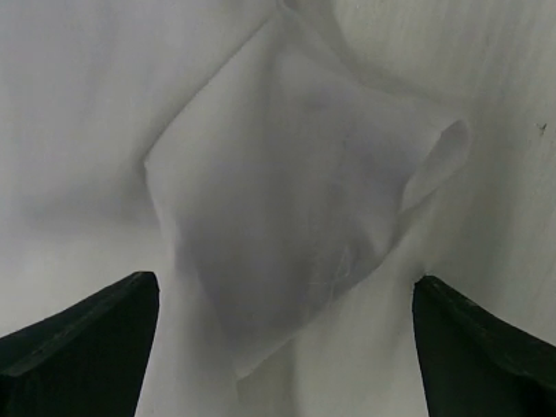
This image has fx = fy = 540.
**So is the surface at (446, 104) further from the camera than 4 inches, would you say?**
yes

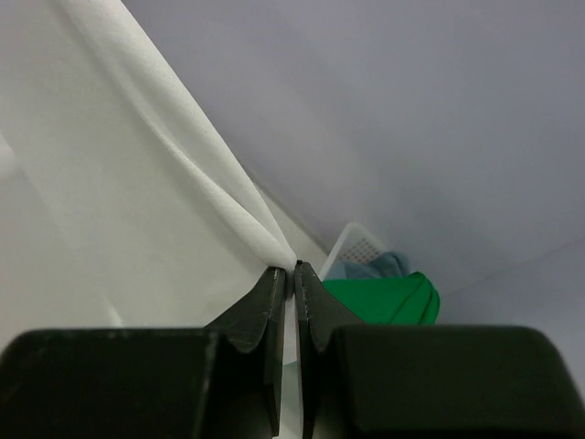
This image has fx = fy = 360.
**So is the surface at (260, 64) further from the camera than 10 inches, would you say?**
yes

